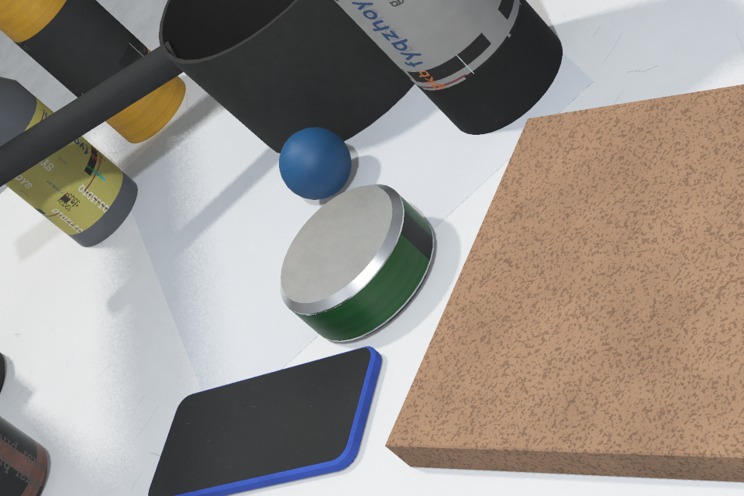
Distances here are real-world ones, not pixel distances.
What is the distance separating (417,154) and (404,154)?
0.012 metres

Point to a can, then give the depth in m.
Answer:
(356, 263), 0.864 m

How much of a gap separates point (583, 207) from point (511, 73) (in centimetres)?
13.0

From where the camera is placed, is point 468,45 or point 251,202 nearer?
point 468,45

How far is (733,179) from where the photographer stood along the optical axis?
737 millimetres

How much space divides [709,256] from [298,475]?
9.70 inches

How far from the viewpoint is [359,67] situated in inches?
38.80

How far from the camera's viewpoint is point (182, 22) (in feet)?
3.529

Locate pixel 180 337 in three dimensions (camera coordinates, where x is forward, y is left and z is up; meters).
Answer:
(1.004, 0.115, -0.054)

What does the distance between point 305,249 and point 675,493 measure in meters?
0.294

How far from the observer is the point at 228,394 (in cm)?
91.8

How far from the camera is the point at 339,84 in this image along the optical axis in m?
0.989

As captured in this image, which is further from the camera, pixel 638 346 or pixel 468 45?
pixel 468 45

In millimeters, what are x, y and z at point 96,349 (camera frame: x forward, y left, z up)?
(1063, 176, -65)

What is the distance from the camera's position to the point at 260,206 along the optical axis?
103.6 cm

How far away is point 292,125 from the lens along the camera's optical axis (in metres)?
1.015

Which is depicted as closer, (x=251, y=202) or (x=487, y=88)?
(x=487, y=88)

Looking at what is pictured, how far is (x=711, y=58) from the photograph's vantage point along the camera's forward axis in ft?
2.737
